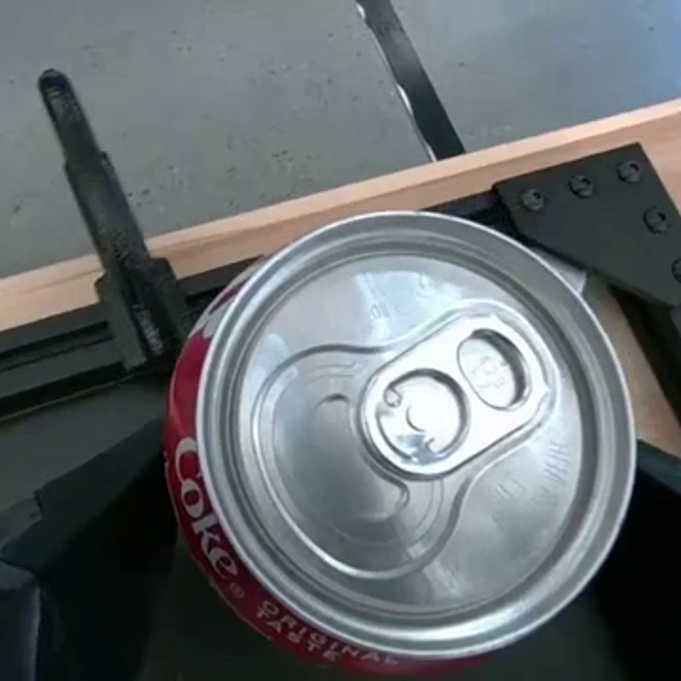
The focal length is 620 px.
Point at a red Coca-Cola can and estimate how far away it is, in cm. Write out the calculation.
Position in the image: (401, 441)
Edge pixels: (191, 548), (608, 340)
Size in the image = √((608 − 191)² + (548 − 340)²) = 466 px
Real size ≈ 6.0 cm
Distance = focal length × real size / size in the image = 620 × 6.0 / 466 = 8.0 cm
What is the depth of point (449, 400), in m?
0.076
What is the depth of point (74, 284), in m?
0.182
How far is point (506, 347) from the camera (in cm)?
7.9
